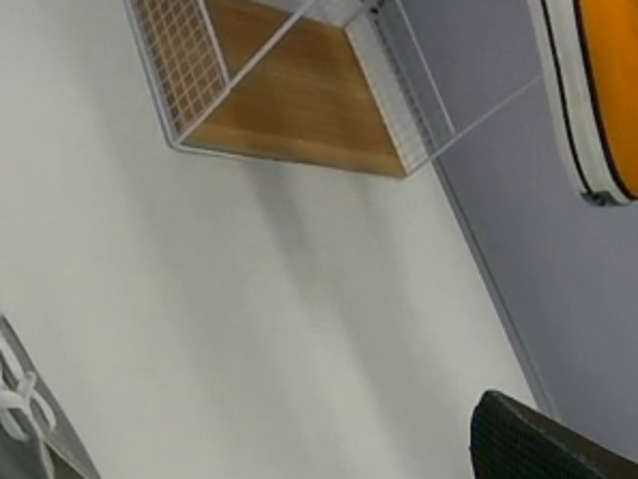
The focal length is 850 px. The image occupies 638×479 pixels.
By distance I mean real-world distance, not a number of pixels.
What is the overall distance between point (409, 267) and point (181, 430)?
1.159ft

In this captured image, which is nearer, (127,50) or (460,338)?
(127,50)

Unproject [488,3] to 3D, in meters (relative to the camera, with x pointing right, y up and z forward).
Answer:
(0.197, 0.276, 1.045)

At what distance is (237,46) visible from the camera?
0.81 meters

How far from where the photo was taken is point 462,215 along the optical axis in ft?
3.20

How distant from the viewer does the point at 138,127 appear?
0.68 metres

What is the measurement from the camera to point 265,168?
0.76 meters

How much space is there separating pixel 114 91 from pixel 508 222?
520 millimetres

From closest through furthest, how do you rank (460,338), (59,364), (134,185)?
(59,364) < (134,185) < (460,338)

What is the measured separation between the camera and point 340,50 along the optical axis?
3.072ft

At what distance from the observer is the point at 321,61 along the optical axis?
2.941ft

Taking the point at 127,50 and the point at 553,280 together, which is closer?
the point at 127,50

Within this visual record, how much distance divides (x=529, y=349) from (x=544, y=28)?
536mm

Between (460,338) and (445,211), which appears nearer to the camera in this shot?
(460,338)

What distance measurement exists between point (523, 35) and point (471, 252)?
26.6cm

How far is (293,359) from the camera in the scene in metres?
0.66

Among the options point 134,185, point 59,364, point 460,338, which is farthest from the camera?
point 460,338

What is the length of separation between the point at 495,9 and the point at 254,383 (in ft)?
2.01

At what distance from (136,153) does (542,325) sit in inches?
21.08

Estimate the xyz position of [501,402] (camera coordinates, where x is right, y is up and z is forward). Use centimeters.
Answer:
(3.0, -2.7, 14.2)

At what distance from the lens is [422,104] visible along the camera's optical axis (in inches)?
40.61

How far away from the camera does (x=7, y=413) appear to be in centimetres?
39.2

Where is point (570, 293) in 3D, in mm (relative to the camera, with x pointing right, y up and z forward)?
(275, -61, 962)
